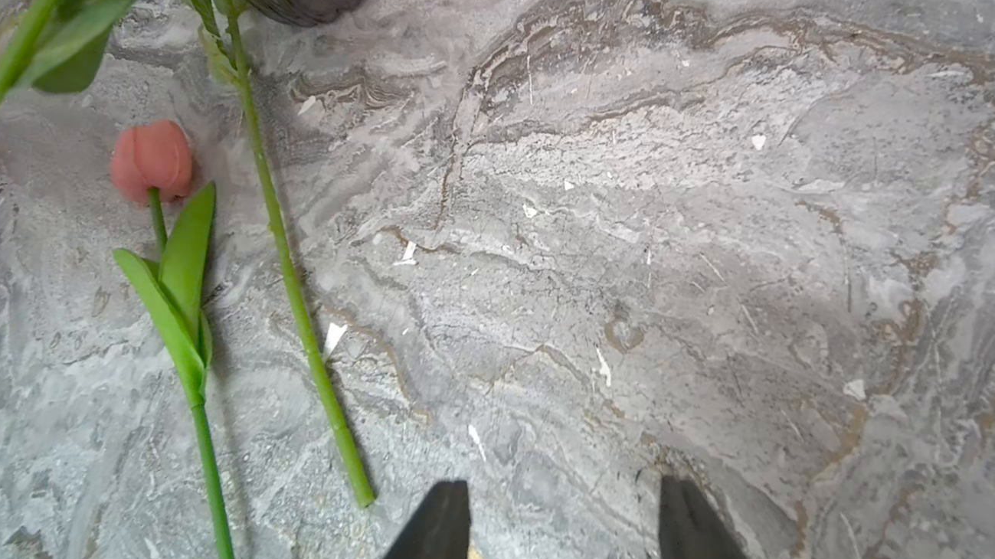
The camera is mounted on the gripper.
**Is 700 millimeters more than the distance from the fingertips to the pink tulip near 149,157?
A. Yes
B. No**
A. Yes

